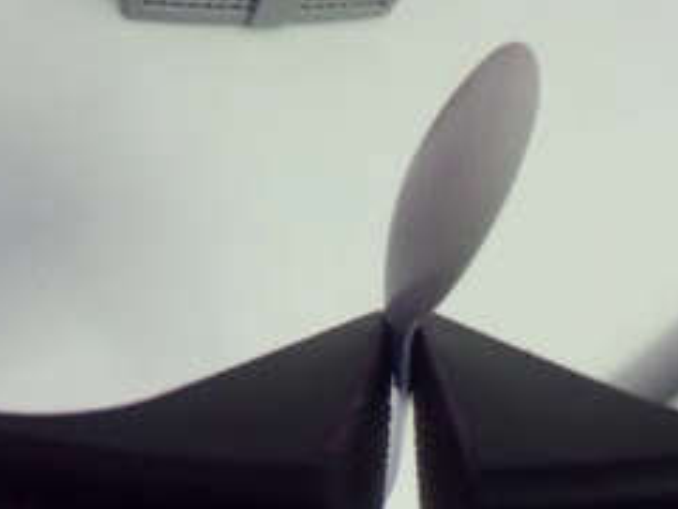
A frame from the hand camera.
The spot at (243, 181) sits 28.2 centimeters from the camera.
The spot at (119, 333) is at a depth of 24.6 centimeters.
The nearer to the camera, of the spot at (91, 35) and the spot at (541, 4), is the spot at (91, 35).
